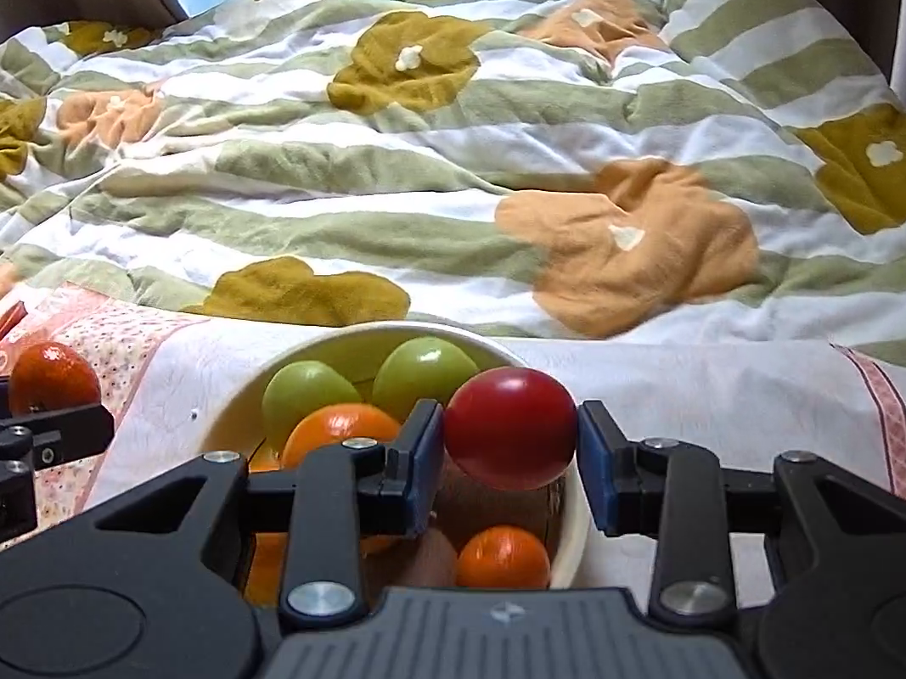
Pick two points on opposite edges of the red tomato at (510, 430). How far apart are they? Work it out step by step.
Real size ≈ 2.7 cm
Endpoints: (510, 367), (510, 490)
Size in pixels = 490 − 367 = 123 px
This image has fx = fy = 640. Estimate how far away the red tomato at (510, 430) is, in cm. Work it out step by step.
Distance from the camera = focal length × real size ÷ size in pixels = 640 × 2.7 ÷ 123 = 14.0 cm
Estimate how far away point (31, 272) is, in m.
0.762
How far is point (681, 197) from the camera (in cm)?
68.7
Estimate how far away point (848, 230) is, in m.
0.640
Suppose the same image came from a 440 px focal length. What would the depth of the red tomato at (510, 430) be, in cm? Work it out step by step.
Distance from the camera = focal length × real size ÷ size in pixels = 440 × 2.7 ÷ 123 = 9.7 cm
